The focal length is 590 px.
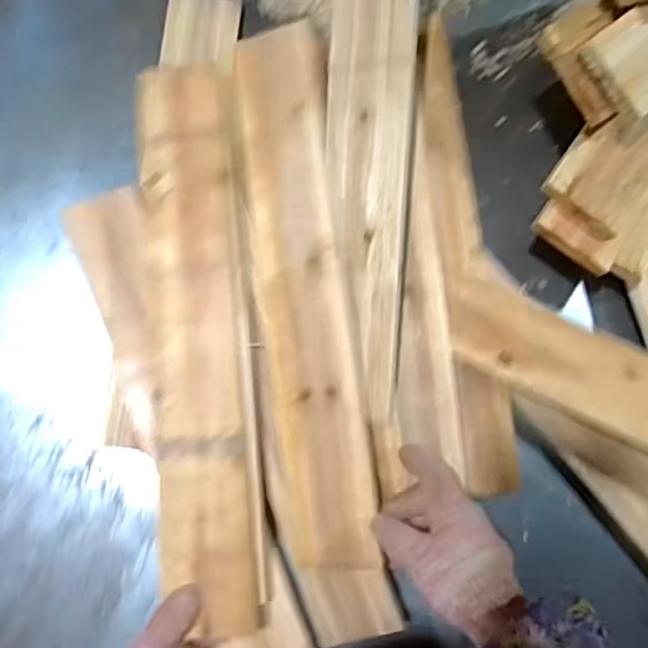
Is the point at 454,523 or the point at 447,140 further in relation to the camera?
the point at 447,140

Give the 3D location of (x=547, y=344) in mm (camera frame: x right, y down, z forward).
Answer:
(207, 20, 560)

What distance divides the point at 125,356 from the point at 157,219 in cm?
13.6

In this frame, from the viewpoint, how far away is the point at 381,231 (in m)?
0.535

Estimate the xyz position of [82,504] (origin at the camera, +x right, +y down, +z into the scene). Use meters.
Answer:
(-0.235, 0.174, 0.558)

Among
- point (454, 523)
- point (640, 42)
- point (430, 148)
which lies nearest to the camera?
point (454, 523)

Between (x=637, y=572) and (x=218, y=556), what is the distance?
40.4 centimetres

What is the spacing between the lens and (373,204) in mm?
538

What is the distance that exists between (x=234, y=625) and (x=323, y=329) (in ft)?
0.853

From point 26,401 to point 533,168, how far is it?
0.590 metres

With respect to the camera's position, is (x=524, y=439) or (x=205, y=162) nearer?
(x=205, y=162)

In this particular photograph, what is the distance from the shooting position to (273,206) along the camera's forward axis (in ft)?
1.755

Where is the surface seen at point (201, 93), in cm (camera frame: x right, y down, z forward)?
(-11.6, -21.5, 54.6)

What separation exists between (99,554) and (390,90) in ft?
1.679

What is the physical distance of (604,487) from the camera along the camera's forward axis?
592 mm

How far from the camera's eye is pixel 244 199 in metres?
0.549

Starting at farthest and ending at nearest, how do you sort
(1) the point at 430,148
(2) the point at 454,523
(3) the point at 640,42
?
(1) the point at 430,148 → (3) the point at 640,42 → (2) the point at 454,523

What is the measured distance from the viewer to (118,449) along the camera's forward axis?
0.567 metres

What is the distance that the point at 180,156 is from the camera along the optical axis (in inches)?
21.19

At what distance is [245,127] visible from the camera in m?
0.542

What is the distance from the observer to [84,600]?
0.542 meters

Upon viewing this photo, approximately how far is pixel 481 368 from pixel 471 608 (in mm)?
226
